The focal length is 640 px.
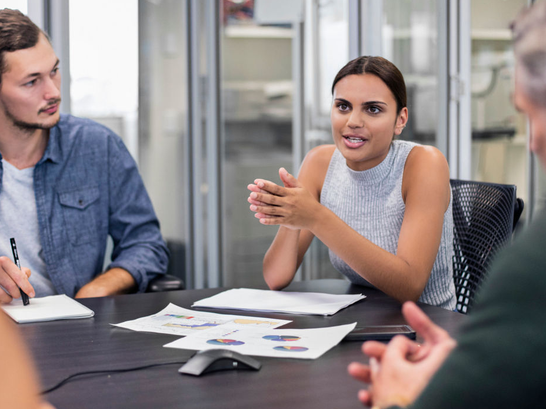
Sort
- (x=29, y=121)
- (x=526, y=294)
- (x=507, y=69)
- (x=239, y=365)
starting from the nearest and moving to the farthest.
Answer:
1. (x=526, y=294)
2. (x=239, y=365)
3. (x=29, y=121)
4. (x=507, y=69)

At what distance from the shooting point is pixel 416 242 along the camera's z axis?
5.75 ft

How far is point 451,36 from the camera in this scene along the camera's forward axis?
343cm

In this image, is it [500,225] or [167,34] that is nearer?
[500,225]

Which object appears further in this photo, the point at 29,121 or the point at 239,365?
the point at 29,121

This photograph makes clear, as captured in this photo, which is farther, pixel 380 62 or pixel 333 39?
pixel 333 39

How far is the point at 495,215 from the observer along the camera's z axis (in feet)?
6.13

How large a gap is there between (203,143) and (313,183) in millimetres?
1918

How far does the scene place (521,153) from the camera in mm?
3614

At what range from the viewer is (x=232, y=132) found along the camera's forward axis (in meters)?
4.06

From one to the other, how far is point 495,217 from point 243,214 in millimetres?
2434

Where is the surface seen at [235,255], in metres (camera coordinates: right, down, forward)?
(-0.25, 0.33, 4.17)

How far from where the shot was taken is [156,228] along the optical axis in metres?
2.30

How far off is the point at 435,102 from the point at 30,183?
7.53ft

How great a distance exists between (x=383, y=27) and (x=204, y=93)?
3.78 feet

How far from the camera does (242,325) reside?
141cm

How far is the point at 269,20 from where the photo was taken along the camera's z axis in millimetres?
4046

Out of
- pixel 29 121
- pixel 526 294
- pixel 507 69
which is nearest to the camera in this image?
pixel 526 294

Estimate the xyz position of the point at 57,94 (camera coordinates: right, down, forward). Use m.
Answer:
(-0.75, -0.38, 2.19)

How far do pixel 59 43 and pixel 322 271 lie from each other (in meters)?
2.17

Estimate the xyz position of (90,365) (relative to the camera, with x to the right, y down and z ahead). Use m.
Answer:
(-0.33, 0.29, 1.16)

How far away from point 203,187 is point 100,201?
1.75m

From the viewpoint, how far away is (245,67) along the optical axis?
4.08 m
